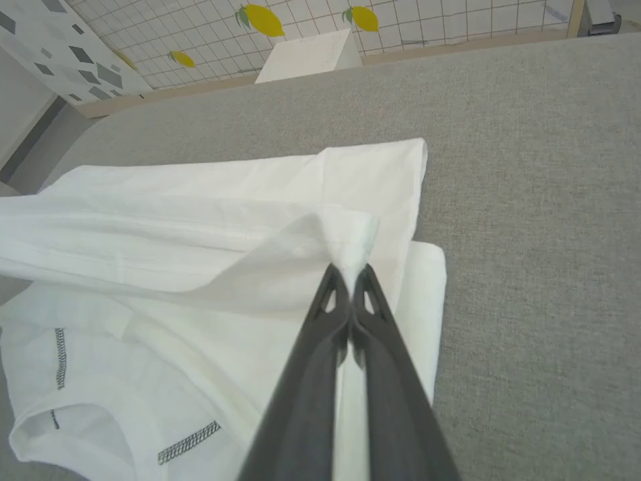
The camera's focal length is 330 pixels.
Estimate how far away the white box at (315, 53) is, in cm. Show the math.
Real span ≈ 23.5 cm
Endpoints: (266, 62), (356, 47)
Apparent span = √((356 − 266)² + (62 − 47)²) = 91 px
Depth = focal length × real span / apparent span = 330 × 23.5 / 91 = 85.2 cm
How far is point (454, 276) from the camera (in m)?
0.175
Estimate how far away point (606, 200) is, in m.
0.169
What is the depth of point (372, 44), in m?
0.803
